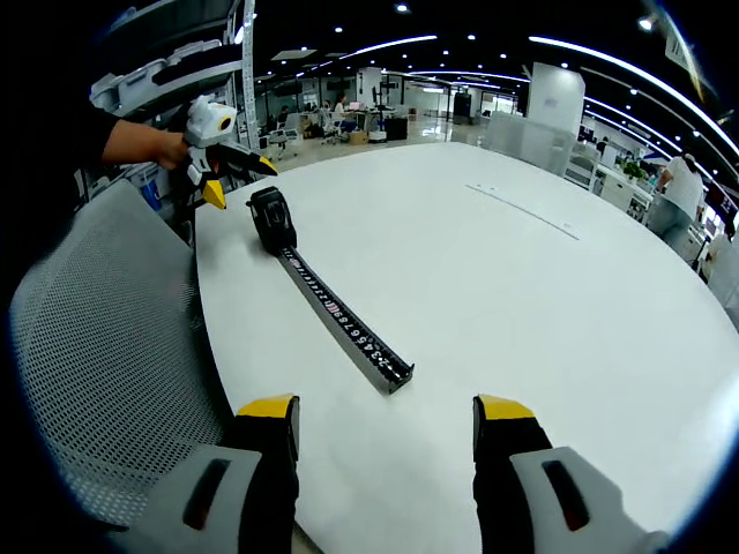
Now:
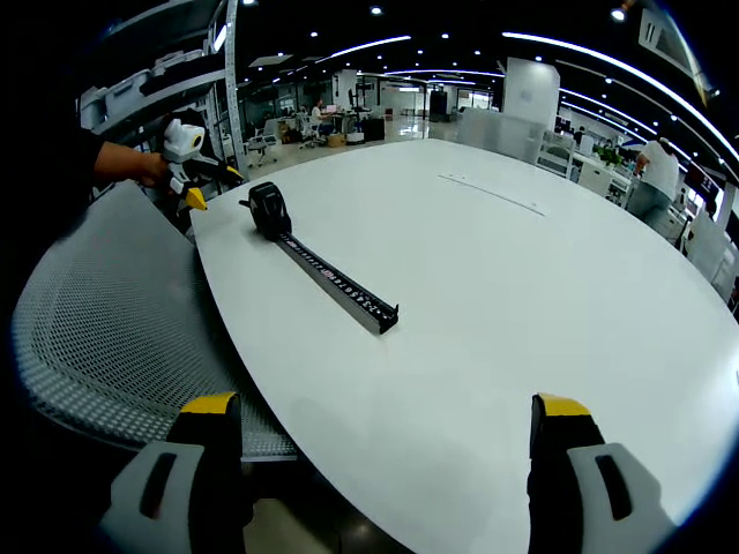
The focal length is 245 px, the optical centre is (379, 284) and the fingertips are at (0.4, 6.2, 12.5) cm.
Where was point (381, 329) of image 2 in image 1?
[391, 389]
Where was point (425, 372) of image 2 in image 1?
[436, 444]
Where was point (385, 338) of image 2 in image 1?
[394, 399]
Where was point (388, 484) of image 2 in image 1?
out of view
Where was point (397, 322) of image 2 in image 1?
[410, 381]
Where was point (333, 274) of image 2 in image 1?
[338, 308]
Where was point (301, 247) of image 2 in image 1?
[305, 268]
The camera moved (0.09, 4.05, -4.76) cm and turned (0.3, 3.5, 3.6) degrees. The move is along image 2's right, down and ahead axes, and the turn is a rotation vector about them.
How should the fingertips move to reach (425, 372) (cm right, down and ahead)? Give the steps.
Same point in image 1: (436, 444)
Lens distortion: too large to triangulate
Estimated depth ≈ 20.2 cm
Right of the camera ≈ 4.0 cm
Down from the camera ≈ 7.6 cm
From the fingertips = (right, down, depth) - fingertips = (4.0, 7.6, 20.2) - (0.4, 6.2, 12.5) = (3.6, 1.4, 7.7) cm
If I closed now, would that point be between the fingertips? no
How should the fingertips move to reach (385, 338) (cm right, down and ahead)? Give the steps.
Same point in image 1: (394, 399)
Lens distortion: too large to triangulate
Estimated depth ≈ 23.0 cm
Right of the camera = (x - centre x) * depth / focal length = (385 - 379) * 23.0 / 245 = 0.6 cm
Down from the camera = (y - centre y) * depth / focal length = (338 - 284) * 23.0 / 245 = 5.1 cm
From the fingertips = (right, down, depth) - fingertips = (0.6, 5.1, 23.0) - (0.4, 6.2, 12.5) = (0.2, -1.1, 10.5) cm
If I closed now, would that point be between the fingertips? no
